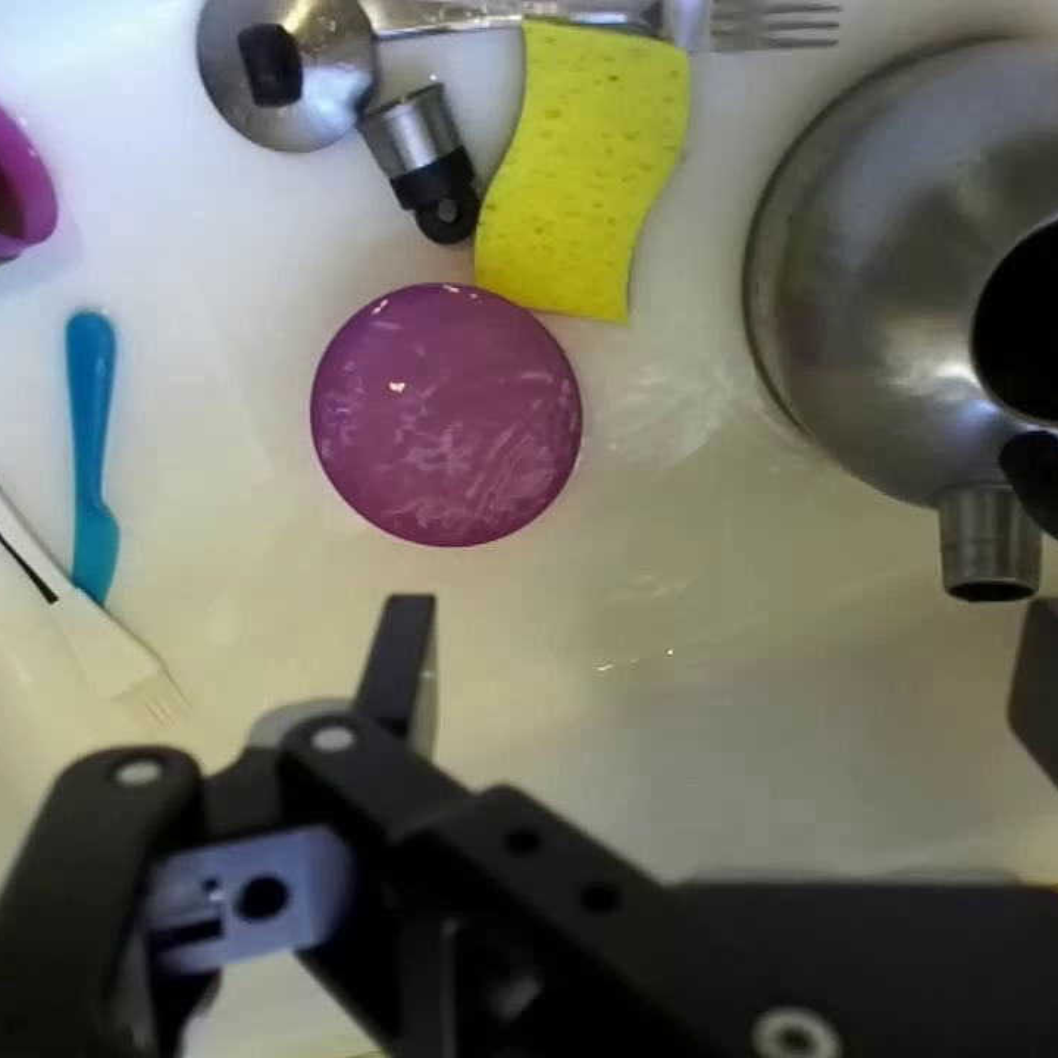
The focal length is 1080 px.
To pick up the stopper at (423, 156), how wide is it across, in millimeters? 35 mm
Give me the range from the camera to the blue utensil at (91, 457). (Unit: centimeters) 52.7 cm
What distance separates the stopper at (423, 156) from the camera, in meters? 0.448 m
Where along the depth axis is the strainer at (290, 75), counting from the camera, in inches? 16.8 in
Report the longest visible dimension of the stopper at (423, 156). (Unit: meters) 0.064 m
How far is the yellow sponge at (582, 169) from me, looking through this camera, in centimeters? 45.8 cm
